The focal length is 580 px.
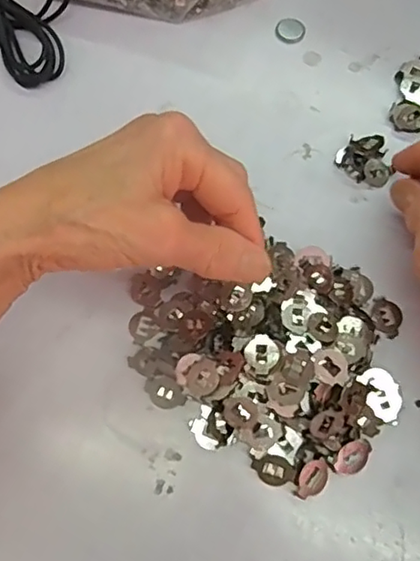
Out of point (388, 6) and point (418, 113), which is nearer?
point (418, 113)

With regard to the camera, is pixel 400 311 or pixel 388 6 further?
pixel 388 6

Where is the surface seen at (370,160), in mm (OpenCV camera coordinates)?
(96, -71, 343)

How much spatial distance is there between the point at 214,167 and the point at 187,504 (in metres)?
0.159

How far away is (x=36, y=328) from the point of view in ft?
0.996

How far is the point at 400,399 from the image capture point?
0.294 meters

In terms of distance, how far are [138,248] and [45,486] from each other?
5.36 inches

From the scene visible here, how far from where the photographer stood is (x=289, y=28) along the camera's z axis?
1.249 ft

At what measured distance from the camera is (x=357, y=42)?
0.380 meters

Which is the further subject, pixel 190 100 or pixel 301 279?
pixel 190 100

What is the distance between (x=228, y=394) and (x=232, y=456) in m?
0.030

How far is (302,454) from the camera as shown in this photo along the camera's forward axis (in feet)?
0.934

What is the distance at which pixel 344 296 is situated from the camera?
0.312 metres

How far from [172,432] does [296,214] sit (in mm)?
141

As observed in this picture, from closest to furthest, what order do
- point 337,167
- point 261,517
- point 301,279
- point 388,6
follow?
point 261,517
point 301,279
point 337,167
point 388,6

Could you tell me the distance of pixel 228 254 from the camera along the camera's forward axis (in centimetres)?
25.0

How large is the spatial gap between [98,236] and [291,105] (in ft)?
0.639

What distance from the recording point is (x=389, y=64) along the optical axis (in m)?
0.373

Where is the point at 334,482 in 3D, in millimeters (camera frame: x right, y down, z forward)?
(60, 97, 284)

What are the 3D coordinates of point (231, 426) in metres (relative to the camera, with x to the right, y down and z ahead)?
(0.010, 0.072, 0.289)

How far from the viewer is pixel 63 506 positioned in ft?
0.915

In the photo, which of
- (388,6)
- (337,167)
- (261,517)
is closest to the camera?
(261,517)

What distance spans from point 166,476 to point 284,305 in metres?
0.103
